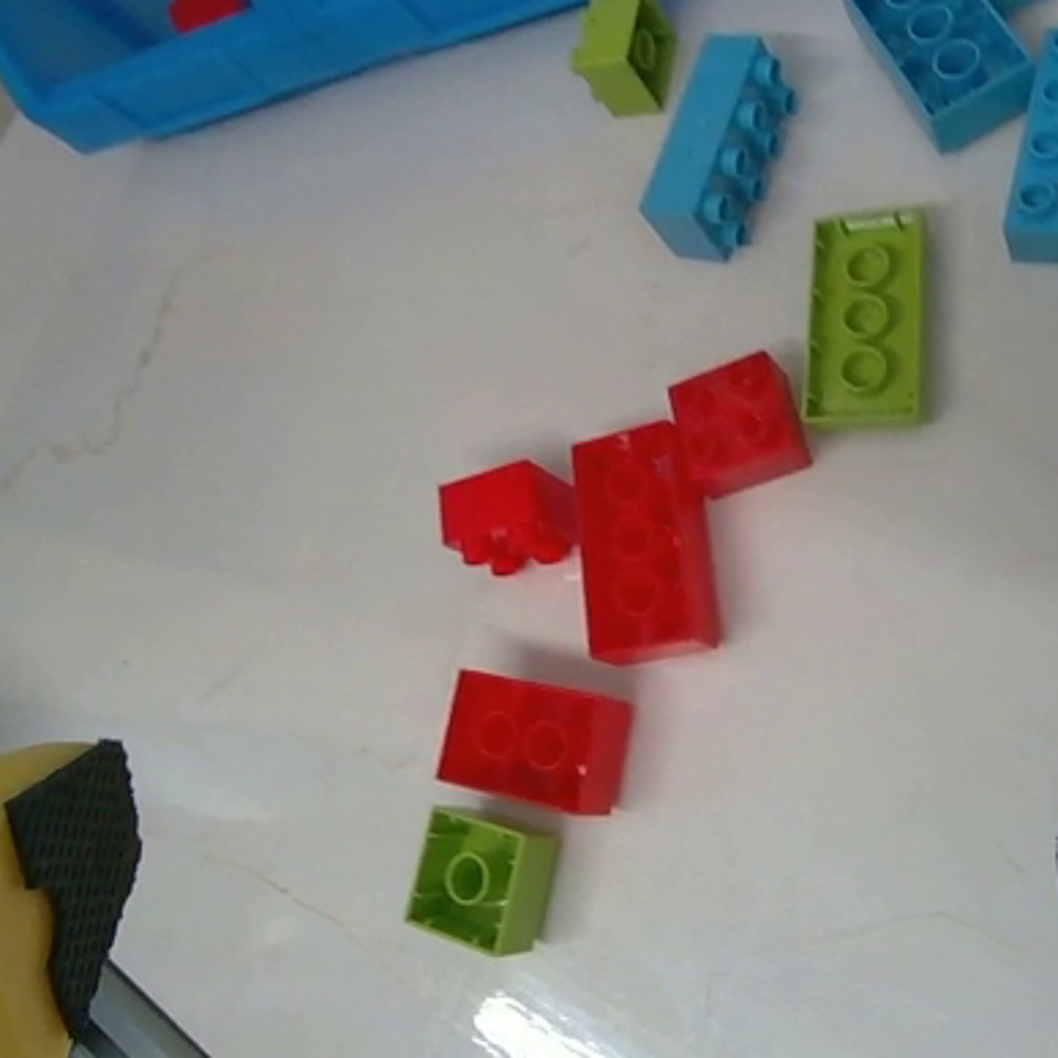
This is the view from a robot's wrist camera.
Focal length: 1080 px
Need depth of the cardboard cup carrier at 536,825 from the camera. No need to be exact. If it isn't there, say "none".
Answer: none
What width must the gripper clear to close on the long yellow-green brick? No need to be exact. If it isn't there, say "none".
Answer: 0.03 meters
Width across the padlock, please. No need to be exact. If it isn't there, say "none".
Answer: none
